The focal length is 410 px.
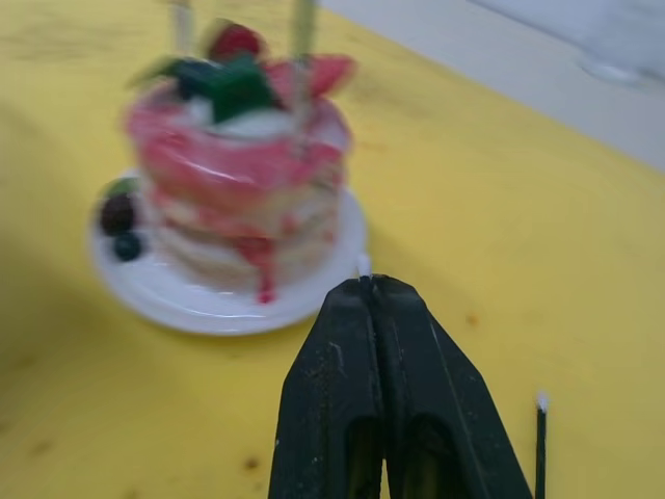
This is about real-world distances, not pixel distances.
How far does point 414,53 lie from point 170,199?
0.316 m

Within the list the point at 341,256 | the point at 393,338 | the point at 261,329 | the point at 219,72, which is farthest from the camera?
the point at 341,256

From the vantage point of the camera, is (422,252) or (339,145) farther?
(422,252)

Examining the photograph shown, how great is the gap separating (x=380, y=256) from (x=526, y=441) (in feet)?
0.318

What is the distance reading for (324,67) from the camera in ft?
0.442

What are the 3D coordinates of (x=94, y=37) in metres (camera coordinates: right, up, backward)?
(-0.180, 0.161, -0.309)

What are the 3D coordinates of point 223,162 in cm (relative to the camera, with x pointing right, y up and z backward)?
(-3.2, 2.6, -12.5)

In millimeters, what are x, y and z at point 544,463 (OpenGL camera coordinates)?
(75, -75, -140)

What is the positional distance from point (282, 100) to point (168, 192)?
48 millimetres

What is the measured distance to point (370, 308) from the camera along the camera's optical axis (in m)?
0.079

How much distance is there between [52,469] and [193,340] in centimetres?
5.7

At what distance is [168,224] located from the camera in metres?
0.143

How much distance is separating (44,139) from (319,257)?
0.573ft

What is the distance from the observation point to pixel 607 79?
43.9 cm

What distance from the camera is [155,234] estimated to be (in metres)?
0.152

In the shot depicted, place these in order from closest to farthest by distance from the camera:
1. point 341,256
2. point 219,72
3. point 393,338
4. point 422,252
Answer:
1. point 393,338
2. point 219,72
3. point 341,256
4. point 422,252

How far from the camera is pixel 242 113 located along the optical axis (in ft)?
0.422

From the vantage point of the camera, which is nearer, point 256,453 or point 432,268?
point 256,453

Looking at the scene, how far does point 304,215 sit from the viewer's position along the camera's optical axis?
14.3 cm

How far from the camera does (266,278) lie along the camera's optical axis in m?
0.155

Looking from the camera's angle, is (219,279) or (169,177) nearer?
(169,177)

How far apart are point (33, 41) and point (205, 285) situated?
27.3 cm

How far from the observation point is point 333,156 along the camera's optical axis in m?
0.139
